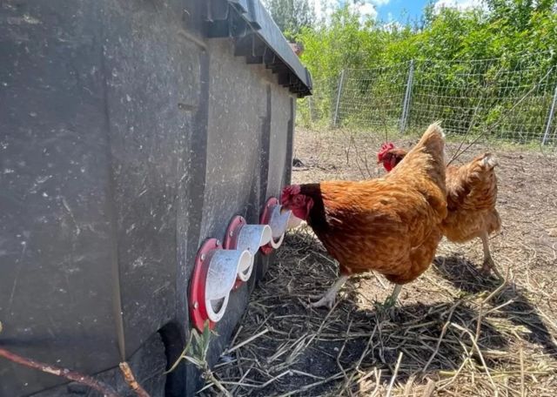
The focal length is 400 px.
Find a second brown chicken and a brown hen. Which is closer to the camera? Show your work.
Second brown chicken: at (463, 199), depth ≈ 96.5 cm
Brown hen: at (379, 218), depth ≈ 72.1 cm
Depths: 72.1 < 96.5
Closer: brown hen
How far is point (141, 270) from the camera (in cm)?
38.9
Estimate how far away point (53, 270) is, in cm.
35.5
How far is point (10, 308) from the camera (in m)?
0.349
